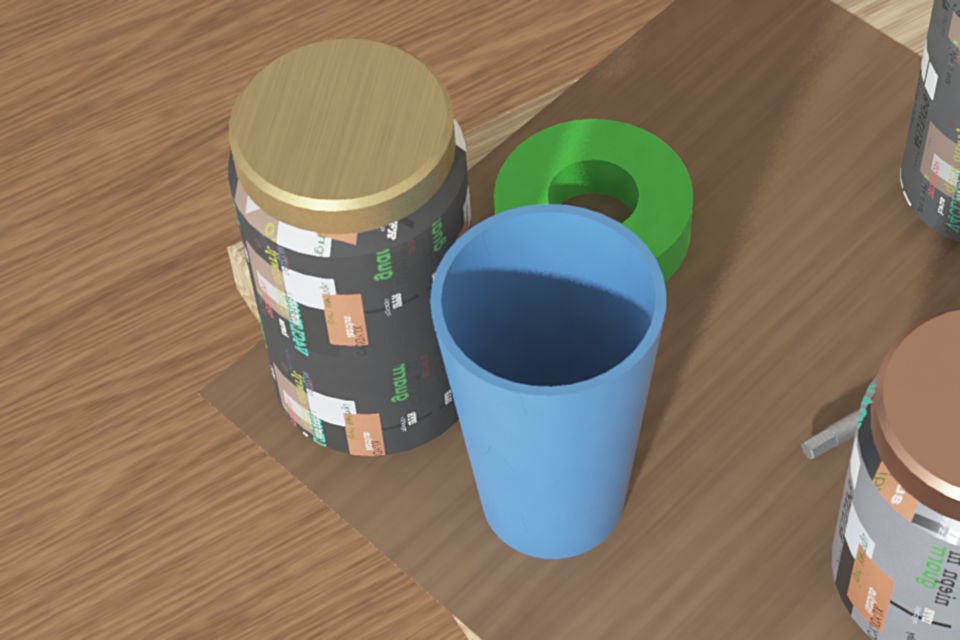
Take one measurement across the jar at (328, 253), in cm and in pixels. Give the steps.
Real size ≈ 6.9 cm
Edges: (249, 271), (470, 222)
Apparent size = √((470 − 249)² + (271 − 222)²) = 226 px
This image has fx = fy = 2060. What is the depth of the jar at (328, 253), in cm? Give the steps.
Distance from the camera = focal length × real size / apparent size = 2060 × 6.9 / 226 = 62.9 cm
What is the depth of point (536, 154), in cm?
73.6
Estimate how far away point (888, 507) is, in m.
0.578
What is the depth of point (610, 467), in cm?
61.9
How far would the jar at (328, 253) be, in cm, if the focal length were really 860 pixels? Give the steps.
Distance from the camera = focal length × real size / apparent size = 860 × 6.9 / 226 = 26.3 cm
